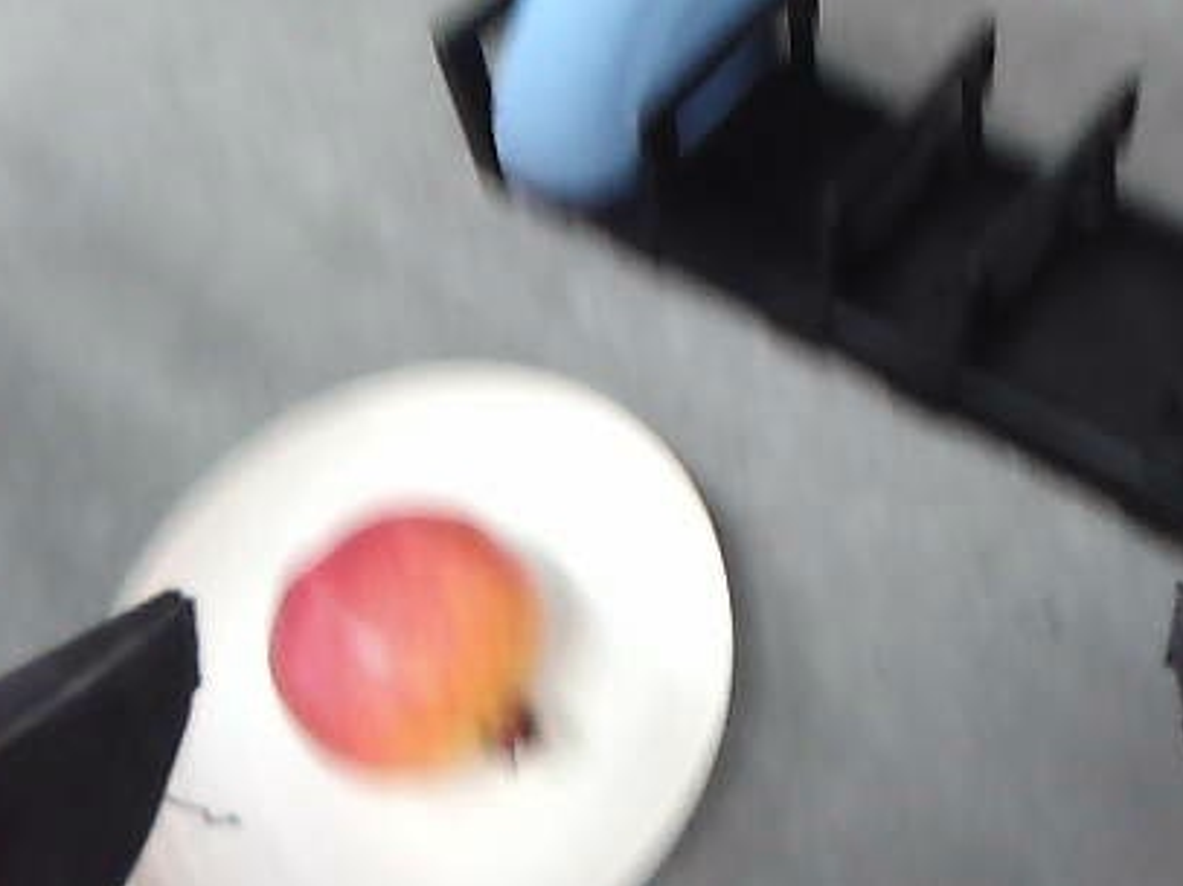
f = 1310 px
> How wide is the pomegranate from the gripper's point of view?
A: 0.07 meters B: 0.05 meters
A: 0.07 meters
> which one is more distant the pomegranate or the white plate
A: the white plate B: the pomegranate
A: the white plate
